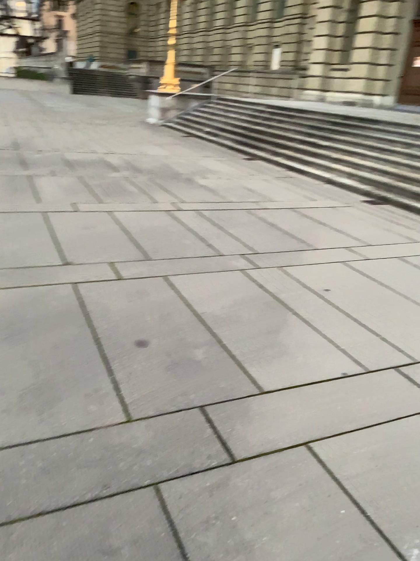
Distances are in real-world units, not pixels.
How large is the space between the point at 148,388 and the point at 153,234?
2.64 meters

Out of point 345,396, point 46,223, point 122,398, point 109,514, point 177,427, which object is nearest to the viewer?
point 109,514

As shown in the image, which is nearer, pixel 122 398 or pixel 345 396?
pixel 122 398

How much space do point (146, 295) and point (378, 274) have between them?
7.62 feet

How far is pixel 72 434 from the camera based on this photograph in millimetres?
2125

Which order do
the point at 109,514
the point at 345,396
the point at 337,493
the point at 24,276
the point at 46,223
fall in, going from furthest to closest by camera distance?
the point at 46,223 → the point at 24,276 → the point at 345,396 → the point at 337,493 → the point at 109,514

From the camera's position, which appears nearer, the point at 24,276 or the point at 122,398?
the point at 122,398

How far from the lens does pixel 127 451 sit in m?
2.06

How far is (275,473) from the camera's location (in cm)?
203

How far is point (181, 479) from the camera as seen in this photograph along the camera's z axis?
1942 millimetres

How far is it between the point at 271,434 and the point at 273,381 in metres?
0.46

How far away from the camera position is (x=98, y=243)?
453 cm

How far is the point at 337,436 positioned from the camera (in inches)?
90.1

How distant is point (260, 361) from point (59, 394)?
47.1 inches

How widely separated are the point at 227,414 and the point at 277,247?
283 cm

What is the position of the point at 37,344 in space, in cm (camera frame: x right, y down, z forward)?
(-104, 42, 279)

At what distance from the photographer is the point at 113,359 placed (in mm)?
2723

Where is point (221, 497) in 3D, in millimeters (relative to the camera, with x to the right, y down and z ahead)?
(48, 901, 1876)

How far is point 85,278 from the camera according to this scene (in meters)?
3.75

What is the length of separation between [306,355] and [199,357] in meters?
0.71

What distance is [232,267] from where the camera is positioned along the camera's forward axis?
430 cm

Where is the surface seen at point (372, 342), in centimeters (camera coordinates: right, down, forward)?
(114, 47, 325)
